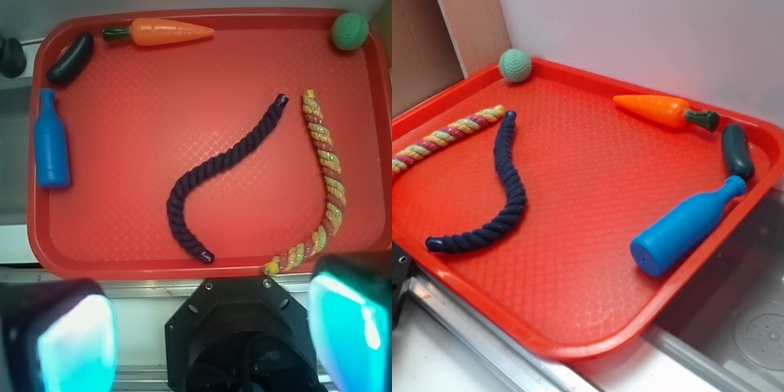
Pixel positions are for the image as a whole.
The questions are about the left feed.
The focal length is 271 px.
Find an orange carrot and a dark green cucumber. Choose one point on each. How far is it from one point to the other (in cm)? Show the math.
Orange carrot: pixel (167, 32), depth ≈ 29.9 cm
Dark green cucumber: pixel (71, 57), depth ≈ 29.2 cm
Difference across the image ≈ 11.2 cm
Depth difference = 29.9 - 29.2 = 0.7 cm
Straight-line distance = √(difference across the image² + depth difference²) = √(11.2² + 0.7²) = 11.2 cm
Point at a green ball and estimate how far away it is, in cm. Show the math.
Position in the image: (349, 31)
Edges: (331, 31), (368, 31)
Size in the image = 368 - 331 = 37 px
Actual size ≈ 4.2 cm
Depth = focal length · actual size / size in the image = 271 · 4.2 / 37 = 30.8 cm
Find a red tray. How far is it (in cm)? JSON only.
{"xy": [130, 237], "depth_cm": 29.1}
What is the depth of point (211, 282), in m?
0.272
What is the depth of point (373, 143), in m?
0.304
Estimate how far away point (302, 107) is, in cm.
30.6
